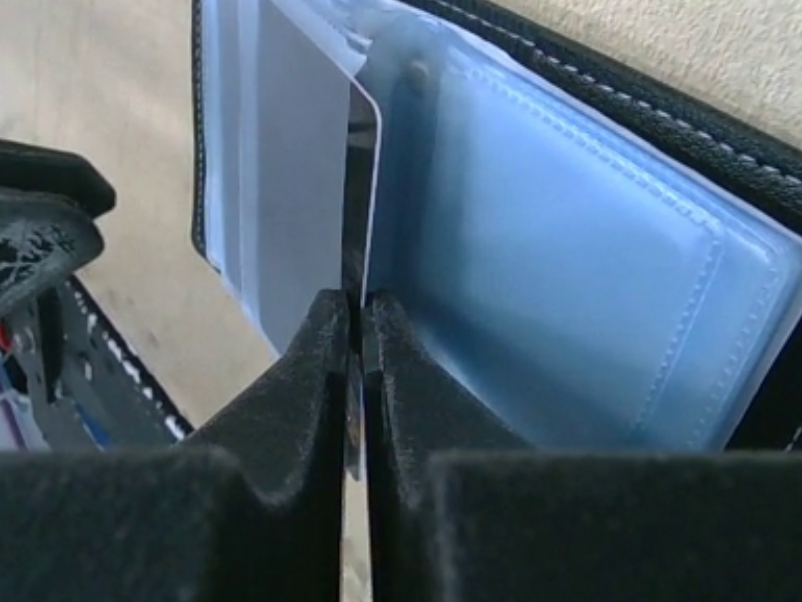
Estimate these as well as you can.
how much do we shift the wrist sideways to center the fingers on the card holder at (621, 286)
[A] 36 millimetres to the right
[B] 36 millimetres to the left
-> A
